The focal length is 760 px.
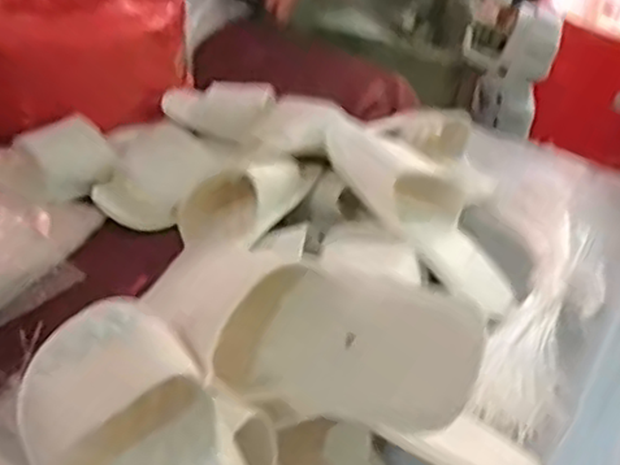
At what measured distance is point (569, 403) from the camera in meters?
0.59

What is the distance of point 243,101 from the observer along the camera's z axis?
0.89m

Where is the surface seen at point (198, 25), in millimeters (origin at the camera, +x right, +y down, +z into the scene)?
(-174, -325, 1254)

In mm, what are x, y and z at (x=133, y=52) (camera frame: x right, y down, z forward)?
(-206, -209, 931)

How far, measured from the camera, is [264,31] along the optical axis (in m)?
1.17

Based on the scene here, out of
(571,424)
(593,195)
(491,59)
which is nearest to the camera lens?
(571,424)

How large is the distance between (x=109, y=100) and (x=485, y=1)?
896 mm

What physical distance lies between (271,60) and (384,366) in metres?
0.71

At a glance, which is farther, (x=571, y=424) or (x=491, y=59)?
(x=491, y=59)

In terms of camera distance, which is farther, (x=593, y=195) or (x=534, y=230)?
(x=593, y=195)

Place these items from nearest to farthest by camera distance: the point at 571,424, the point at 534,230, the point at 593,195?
the point at 571,424
the point at 534,230
the point at 593,195

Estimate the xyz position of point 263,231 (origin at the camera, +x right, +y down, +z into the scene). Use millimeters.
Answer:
(-42, 1, 716)

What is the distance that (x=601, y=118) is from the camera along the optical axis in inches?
52.17

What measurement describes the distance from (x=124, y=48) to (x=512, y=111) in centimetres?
66.0

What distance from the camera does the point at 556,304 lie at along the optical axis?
690mm

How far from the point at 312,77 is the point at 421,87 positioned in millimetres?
248

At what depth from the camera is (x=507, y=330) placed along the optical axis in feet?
2.16

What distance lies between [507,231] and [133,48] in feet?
1.61

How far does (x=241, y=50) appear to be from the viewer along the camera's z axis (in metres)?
1.12

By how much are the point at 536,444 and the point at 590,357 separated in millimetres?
122

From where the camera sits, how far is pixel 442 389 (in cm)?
44.0

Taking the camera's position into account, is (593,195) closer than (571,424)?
No

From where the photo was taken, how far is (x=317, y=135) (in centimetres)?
80.2
